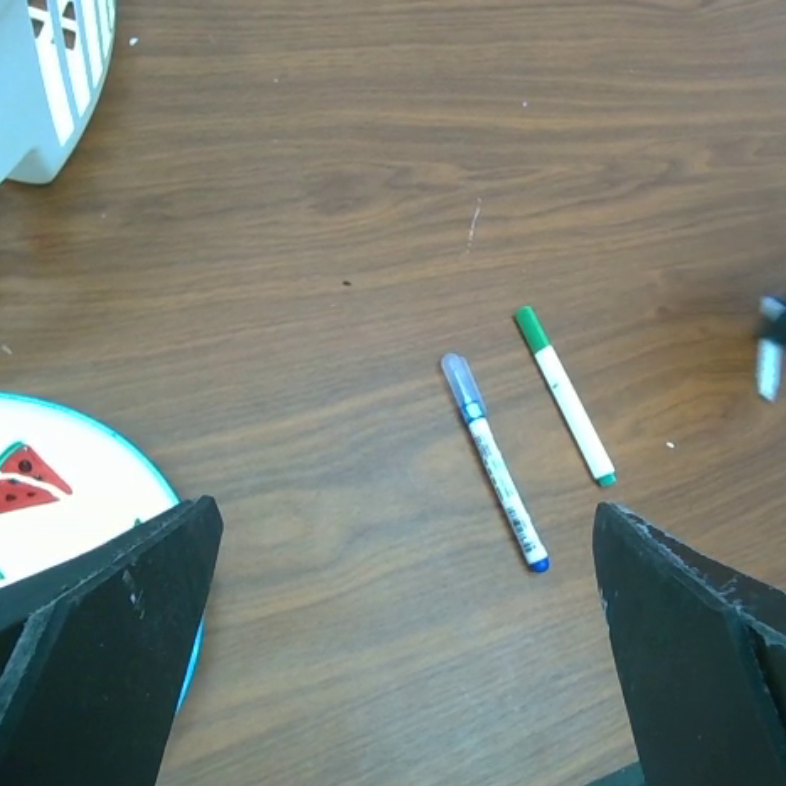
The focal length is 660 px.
Query: Which way should the watermelon-patterned plate at (7,490) be pushed to move it toward the nearest side edge of the photo, right or left?
Result: Left
Query: Rotating the image by a full turn, which half holds the watermelon-patterned plate at (7,490), right or left?
Result: Left
